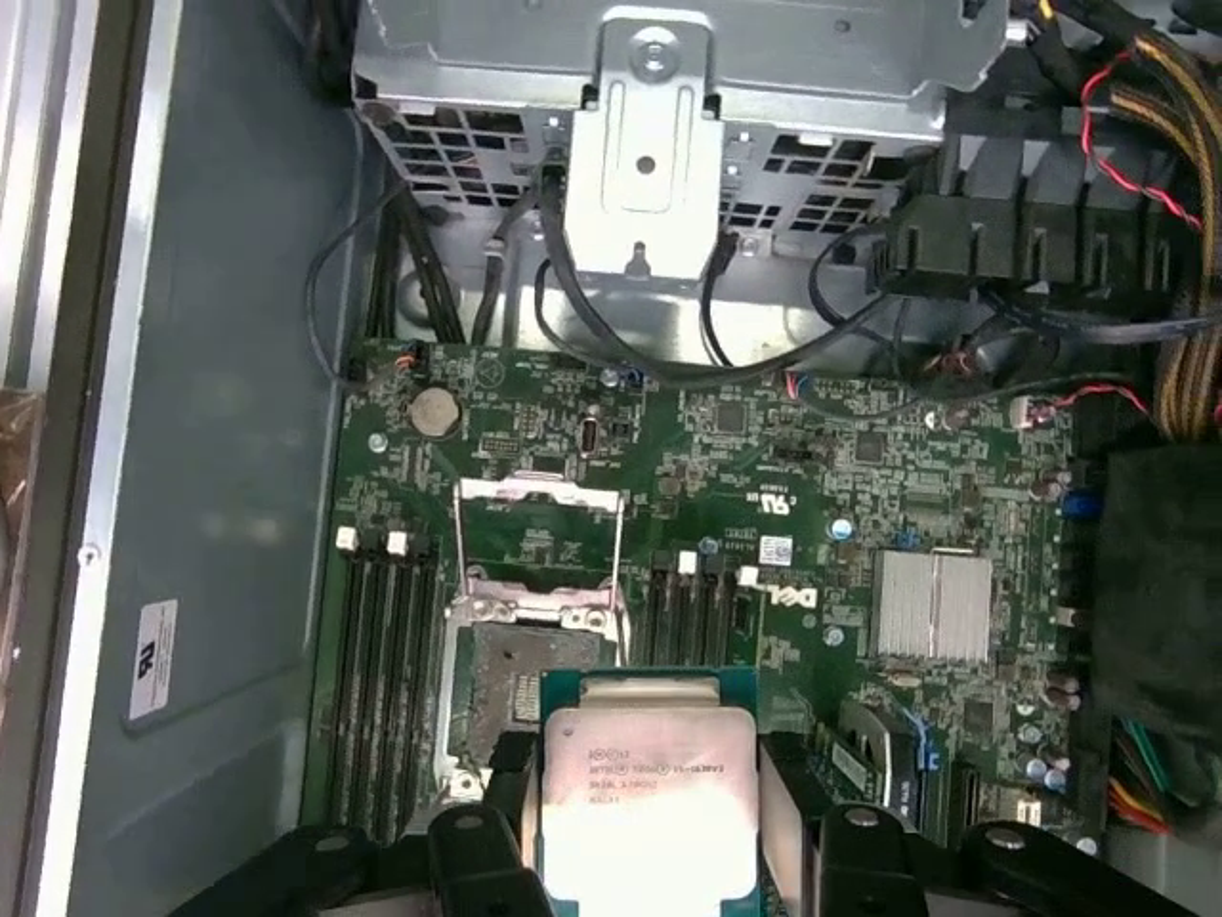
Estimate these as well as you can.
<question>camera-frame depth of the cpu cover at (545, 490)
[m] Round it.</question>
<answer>I'd say 0.31 m.</answer>
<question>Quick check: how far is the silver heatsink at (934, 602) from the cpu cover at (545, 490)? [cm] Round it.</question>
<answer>Just about 16 cm.</answer>
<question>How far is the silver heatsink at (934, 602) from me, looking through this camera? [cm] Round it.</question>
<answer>30 cm from the camera.</answer>
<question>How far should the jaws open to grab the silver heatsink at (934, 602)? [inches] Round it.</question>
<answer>About 2 in, judging by the image.</answer>
